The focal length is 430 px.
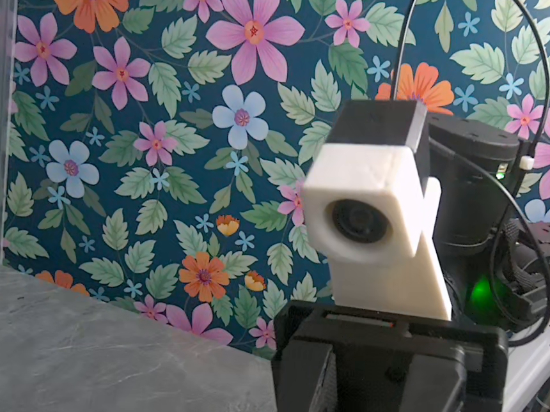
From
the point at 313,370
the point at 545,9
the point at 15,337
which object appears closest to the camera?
the point at 313,370

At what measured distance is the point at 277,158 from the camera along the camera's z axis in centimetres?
72.3

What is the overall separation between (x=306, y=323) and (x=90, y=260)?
2.423ft

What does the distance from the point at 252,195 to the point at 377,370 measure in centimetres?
59.1

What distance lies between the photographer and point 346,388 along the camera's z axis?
0.574 feet

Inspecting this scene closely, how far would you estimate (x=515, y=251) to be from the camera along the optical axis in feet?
0.859

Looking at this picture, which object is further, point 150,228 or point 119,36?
point 150,228

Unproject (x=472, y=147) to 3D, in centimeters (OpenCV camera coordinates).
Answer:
(10.4, -3.0, 21.5)

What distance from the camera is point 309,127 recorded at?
696 mm

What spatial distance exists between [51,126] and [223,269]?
0.340 metres

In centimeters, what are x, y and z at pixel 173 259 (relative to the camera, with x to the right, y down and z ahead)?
(-16.6, 9.2, 81.2)

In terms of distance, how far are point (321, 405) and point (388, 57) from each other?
57.2 cm

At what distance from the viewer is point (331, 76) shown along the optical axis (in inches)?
26.30

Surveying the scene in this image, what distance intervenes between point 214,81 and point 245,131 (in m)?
0.080

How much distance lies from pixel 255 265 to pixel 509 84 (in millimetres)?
493

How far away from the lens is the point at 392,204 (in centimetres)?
12.3

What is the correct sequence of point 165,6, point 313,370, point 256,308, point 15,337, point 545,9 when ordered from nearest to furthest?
point 313,370
point 545,9
point 15,337
point 165,6
point 256,308

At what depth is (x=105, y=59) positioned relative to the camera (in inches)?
30.19

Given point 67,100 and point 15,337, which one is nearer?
point 15,337

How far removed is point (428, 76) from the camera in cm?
62.3

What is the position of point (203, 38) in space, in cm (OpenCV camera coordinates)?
(-9.4, -22.7, 71.4)

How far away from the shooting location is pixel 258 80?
703 millimetres

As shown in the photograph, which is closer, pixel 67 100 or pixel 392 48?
pixel 392 48
